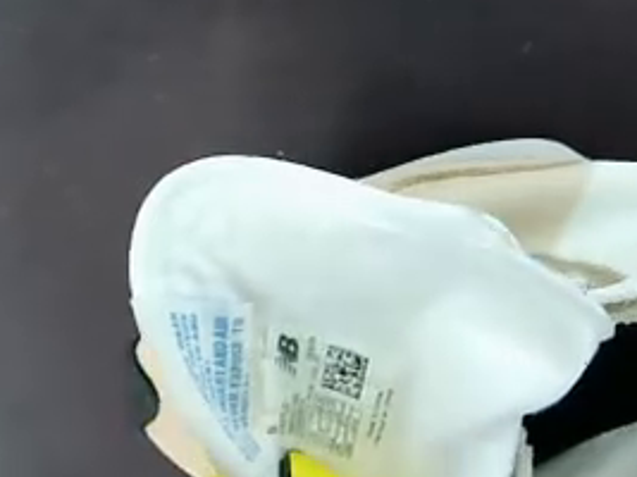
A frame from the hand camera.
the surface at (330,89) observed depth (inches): 6.7
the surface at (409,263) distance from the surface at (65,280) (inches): 5.9
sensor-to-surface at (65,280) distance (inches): 7.5
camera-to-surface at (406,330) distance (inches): 4.3
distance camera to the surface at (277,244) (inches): 4.3
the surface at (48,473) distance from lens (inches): 7.8
